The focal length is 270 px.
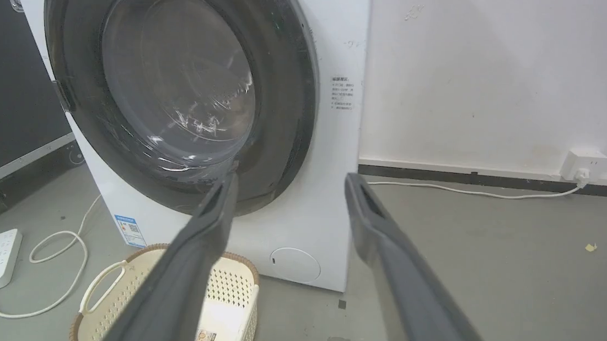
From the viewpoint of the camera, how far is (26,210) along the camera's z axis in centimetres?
92.5

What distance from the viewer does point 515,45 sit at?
761 mm

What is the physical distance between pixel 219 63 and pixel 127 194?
0.407 m

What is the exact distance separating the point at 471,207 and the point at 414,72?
46.8cm

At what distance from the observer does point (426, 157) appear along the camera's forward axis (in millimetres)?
976

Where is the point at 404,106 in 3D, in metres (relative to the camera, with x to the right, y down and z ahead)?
(0.329, -0.210, 0.903)

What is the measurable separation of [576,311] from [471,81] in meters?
0.626

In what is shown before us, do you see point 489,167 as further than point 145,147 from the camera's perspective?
Yes

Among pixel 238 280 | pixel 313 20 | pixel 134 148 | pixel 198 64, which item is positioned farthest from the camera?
pixel 238 280

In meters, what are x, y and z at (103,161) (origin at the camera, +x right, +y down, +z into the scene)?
(-0.454, -0.020, 0.572)

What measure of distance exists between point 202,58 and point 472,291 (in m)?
0.761

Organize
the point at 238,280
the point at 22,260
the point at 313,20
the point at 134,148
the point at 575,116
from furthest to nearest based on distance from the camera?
the point at 575,116 > the point at 22,260 > the point at 238,280 > the point at 134,148 > the point at 313,20

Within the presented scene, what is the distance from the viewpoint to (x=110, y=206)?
654mm

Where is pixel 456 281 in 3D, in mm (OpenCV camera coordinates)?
(366, 267, 671)

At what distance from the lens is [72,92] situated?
45.4 cm

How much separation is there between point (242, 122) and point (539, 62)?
2.803 feet

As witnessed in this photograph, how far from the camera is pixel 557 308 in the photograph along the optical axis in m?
0.600

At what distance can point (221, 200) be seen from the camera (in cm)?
9.4

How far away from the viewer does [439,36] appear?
784mm

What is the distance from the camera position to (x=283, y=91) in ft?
1.158

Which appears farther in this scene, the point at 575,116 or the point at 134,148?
the point at 575,116

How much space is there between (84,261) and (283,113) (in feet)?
2.544

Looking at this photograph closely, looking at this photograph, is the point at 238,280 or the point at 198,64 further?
the point at 238,280
